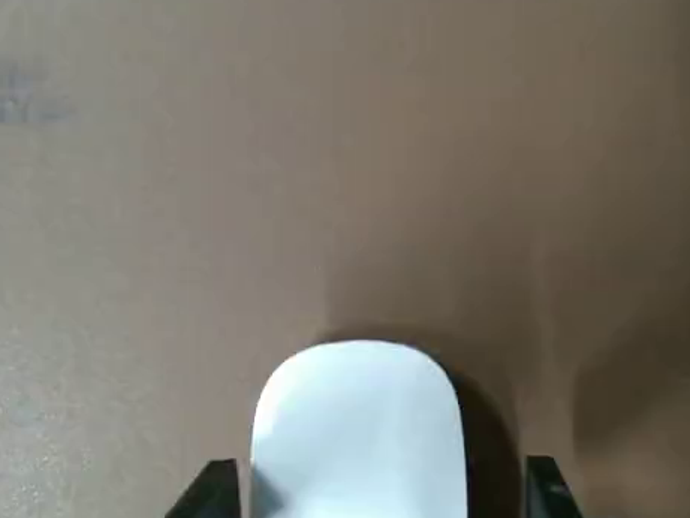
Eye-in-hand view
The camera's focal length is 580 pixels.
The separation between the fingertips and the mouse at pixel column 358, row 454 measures 0.5 in.
